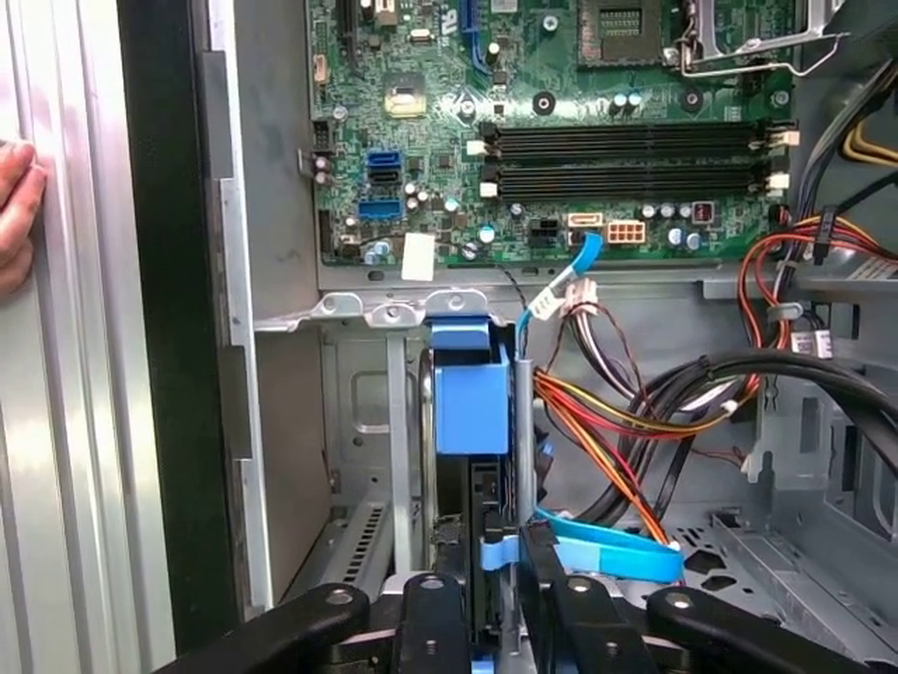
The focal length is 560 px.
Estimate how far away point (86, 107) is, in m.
0.314
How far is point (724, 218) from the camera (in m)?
0.292
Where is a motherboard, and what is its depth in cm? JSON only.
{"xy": [503, 129], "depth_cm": 28.5}
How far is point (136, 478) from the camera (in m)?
0.340
